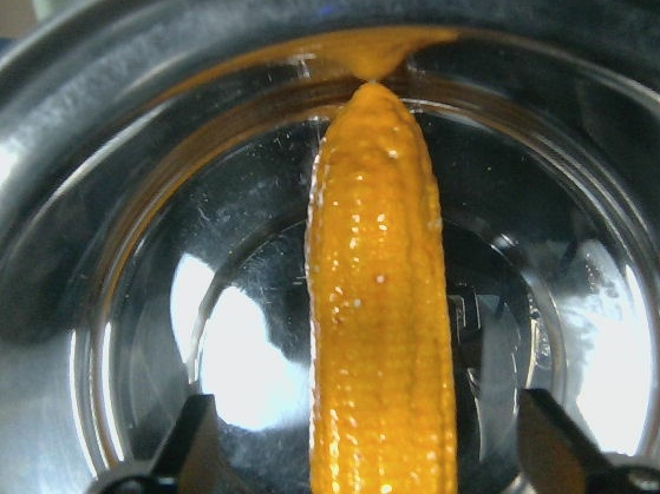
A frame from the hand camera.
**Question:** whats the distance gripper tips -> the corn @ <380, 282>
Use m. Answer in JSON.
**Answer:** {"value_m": 0.040}

